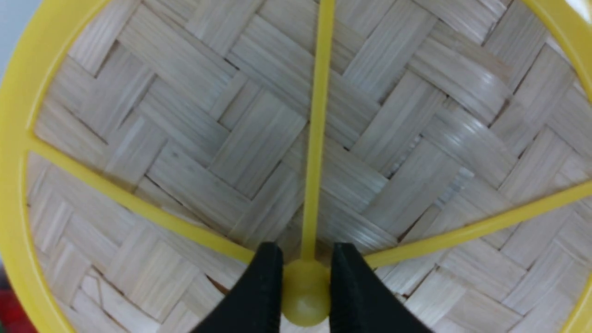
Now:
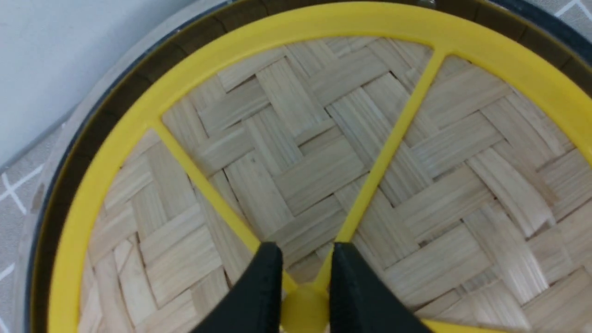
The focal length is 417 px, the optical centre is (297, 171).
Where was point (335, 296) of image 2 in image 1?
on the gripper
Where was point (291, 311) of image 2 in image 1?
moved
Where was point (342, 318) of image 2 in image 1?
on the gripper
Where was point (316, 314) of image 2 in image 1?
moved
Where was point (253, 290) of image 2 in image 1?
on the gripper
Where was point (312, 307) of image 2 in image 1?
moved
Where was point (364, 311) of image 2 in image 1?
on the gripper
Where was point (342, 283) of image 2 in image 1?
on the gripper
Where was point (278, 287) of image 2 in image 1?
on the gripper
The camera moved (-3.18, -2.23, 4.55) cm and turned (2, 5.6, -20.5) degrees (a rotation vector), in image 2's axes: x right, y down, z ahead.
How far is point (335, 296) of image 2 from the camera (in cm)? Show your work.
In image 1: it moves with the camera, so can't triangulate
Depth by eye ~ 10.7 cm
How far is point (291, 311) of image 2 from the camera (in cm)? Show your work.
In image 1: it moved, so can't triangulate
Depth by eye ~ 10.9 cm
